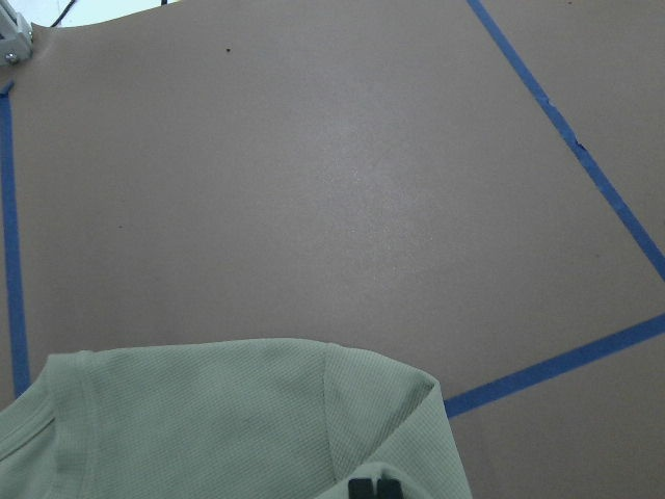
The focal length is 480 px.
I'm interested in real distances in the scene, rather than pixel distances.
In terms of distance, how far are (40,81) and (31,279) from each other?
182 mm

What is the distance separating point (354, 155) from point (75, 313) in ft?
0.706

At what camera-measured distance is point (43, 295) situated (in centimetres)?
31.2

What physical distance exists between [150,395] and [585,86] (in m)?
0.379

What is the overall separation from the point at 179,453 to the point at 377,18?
1.200ft

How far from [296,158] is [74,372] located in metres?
0.200

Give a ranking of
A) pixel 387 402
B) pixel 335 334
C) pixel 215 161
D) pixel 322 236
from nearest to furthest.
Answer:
pixel 387 402 < pixel 335 334 < pixel 322 236 < pixel 215 161

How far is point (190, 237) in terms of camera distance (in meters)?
0.326

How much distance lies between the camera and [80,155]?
36.1cm

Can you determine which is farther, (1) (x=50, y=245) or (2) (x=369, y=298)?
(1) (x=50, y=245)

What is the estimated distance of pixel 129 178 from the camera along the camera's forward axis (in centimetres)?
35.0

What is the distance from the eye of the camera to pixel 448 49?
0.393m

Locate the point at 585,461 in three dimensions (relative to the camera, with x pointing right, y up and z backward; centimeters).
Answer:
(13.5, -11.5, -25.8)

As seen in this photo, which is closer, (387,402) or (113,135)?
(387,402)

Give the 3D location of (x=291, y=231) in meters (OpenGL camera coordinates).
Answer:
(-0.029, 0.011, -0.325)

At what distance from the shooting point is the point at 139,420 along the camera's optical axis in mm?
274

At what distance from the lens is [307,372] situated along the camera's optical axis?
28.0 centimetres

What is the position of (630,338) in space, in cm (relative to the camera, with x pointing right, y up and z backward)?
(17.6, -5.4, -28.5)

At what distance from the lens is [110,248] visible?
1.067 ft

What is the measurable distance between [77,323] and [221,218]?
4.41 inches

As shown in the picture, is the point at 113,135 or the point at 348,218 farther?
the point at 113,135

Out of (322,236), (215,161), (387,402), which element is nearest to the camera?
(387,402)

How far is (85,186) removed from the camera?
348 mm
